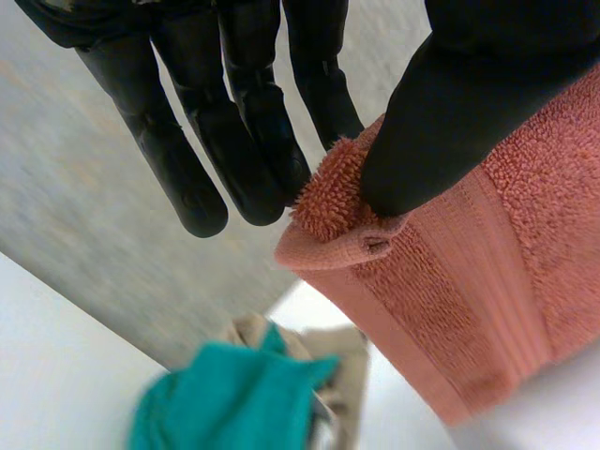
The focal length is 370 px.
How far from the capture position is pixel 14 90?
0.550 metres

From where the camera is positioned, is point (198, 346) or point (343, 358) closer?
point (343, 358)

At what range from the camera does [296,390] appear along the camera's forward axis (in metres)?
0.382

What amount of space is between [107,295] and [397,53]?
694 mm

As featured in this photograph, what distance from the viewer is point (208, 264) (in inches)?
26.58

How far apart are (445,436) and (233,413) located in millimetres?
229

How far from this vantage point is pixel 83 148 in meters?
0.588

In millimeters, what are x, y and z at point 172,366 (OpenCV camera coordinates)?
(-241, 260, 690)

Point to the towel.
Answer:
(469, 282)

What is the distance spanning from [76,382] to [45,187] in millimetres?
306

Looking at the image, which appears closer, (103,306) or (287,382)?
(287,382)

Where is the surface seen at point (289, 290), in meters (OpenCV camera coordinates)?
(-0.023, 0.122, 0.723)

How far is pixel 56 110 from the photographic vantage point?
56.9 cm

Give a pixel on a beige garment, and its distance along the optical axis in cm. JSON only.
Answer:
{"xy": [351, 364], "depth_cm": 42.5}

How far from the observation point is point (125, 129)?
1.967 feet

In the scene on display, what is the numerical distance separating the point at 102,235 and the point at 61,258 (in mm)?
74

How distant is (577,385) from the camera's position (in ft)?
0.853

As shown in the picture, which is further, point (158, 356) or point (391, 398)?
point (158, 356)

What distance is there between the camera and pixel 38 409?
465mm
